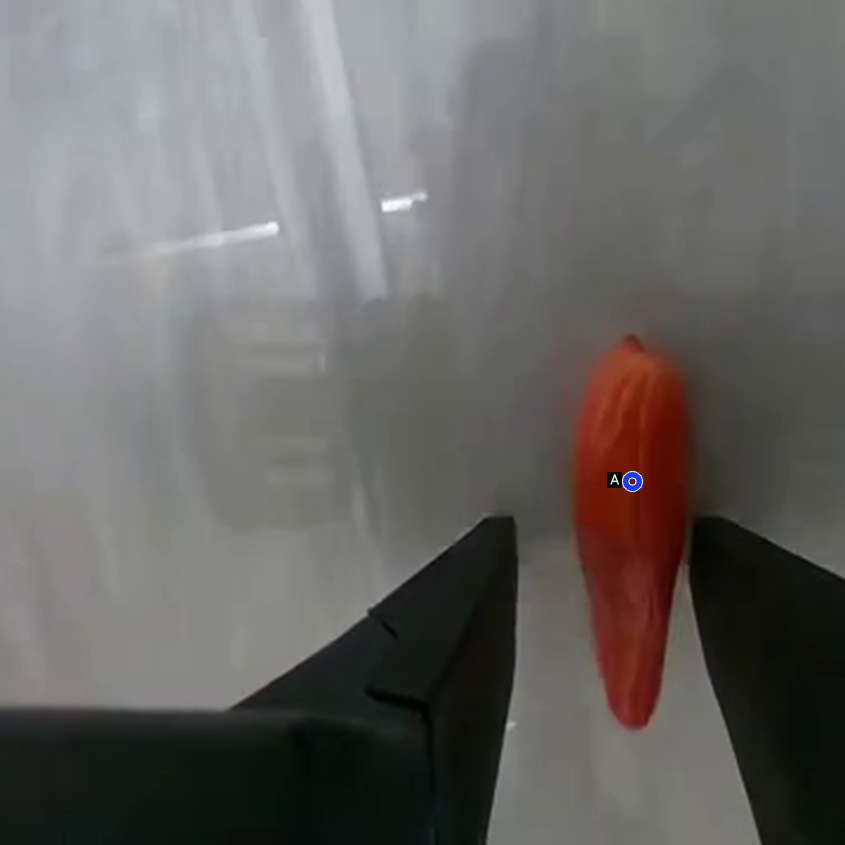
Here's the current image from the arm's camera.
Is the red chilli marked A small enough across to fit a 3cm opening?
yes
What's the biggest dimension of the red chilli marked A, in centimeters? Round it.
The actual length of the red chilli marked A is close to 5cm.
